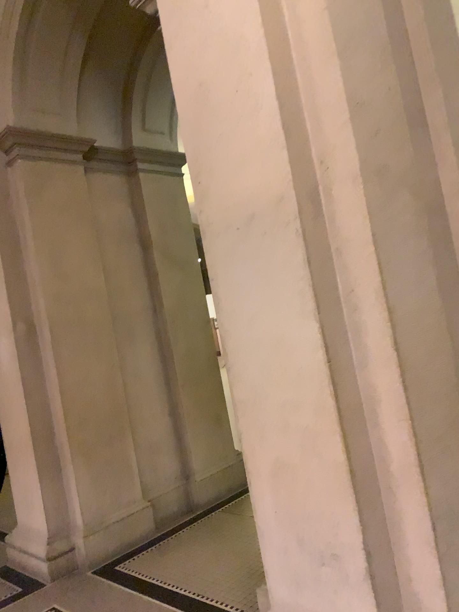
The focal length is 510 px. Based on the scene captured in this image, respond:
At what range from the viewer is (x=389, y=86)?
2.27m

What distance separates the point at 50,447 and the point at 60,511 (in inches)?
18.1

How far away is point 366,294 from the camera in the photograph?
1.92 meters

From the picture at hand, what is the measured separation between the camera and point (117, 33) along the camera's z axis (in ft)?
13.7

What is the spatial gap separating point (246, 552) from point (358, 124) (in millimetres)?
2794

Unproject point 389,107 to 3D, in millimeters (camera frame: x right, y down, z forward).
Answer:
(706, -839, 2232)

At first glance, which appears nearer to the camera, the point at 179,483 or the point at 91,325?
the point at 91,325

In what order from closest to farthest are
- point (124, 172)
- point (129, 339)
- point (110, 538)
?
point (110, 538)
point (129, 339)
point (124, 172)

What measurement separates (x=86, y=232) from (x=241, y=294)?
2.37m

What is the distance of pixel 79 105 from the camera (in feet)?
13.6

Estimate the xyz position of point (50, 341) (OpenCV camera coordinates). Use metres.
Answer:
(-1.31, 0.31, 3.74)

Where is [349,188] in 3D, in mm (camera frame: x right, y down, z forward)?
(463, -424, 1955)

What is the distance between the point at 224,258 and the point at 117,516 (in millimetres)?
2573

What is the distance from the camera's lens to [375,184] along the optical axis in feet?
6.58

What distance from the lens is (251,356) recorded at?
7.01 feet

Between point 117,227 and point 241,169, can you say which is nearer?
point 241,169

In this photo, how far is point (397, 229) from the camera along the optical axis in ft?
6.93

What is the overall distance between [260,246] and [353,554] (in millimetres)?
1206

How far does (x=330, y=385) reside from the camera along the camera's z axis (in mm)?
1902

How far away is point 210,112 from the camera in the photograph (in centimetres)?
216

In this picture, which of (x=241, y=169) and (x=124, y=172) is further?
(x=124, y=172)

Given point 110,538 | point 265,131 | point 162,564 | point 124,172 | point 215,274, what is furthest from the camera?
point 124,172

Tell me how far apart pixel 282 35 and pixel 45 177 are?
2481 millimetres
